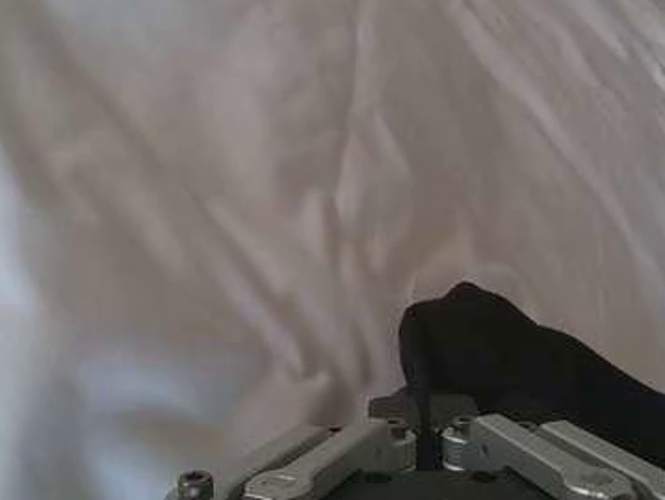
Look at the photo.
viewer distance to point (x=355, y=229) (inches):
11.6
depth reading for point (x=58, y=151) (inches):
9.1
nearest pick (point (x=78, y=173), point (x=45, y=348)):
point (x=45, y=348)
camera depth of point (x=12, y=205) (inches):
8.1
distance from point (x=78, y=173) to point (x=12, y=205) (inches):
1.1
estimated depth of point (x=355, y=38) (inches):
14.6
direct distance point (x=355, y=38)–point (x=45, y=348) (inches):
9.5
